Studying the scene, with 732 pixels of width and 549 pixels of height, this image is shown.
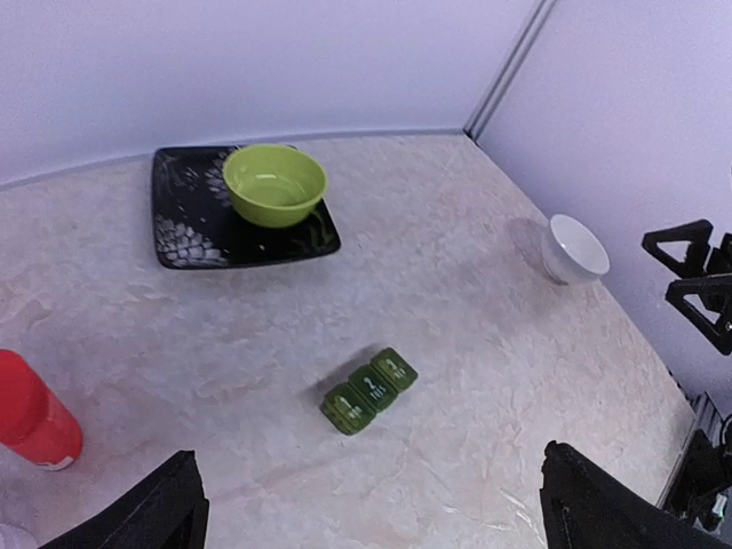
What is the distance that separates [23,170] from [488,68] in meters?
0.814

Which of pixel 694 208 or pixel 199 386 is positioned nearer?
pixel 199 386

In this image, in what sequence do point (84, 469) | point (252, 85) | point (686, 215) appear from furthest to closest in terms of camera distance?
point (686, 215) > point (252, 85) > point (84, 469)

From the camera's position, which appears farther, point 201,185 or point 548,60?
point 548,60

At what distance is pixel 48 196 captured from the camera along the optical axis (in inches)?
14.19

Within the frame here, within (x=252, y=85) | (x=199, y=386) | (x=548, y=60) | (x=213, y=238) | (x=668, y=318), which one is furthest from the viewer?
(x=548, y=60)

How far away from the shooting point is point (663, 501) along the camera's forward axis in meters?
0.375

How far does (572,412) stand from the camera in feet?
1.388

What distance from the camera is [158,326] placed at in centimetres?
32.7

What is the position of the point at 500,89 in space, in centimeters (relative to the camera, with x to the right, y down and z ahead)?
(28.0, -39.1, 76.0)

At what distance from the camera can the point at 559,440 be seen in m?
0.392

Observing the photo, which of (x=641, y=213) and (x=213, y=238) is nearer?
(x=213, y=238)

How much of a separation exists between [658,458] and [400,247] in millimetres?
470

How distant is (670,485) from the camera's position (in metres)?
0.394

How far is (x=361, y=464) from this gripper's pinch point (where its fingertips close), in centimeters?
24.5

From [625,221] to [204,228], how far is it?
2.280 ft

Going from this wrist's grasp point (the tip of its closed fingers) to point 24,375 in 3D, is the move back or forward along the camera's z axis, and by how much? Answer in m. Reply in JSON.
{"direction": "forward", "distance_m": 0.072}

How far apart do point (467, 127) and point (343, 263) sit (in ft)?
1.836

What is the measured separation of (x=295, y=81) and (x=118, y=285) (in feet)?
1.216

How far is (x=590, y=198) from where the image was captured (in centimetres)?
68.8

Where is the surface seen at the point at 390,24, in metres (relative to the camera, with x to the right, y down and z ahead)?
(0.035, -0.375, 0.526)

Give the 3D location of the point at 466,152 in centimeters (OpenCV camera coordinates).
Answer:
(18.9, -23.6, 73.9)

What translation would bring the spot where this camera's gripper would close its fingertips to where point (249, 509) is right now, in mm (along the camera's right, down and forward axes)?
(-90, 126, 167)

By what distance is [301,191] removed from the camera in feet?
1.498

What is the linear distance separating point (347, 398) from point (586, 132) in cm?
66.0

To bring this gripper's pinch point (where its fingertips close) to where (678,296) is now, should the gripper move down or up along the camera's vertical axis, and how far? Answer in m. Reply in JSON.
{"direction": "up", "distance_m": 0.034}

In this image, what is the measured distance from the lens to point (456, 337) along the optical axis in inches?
17.22
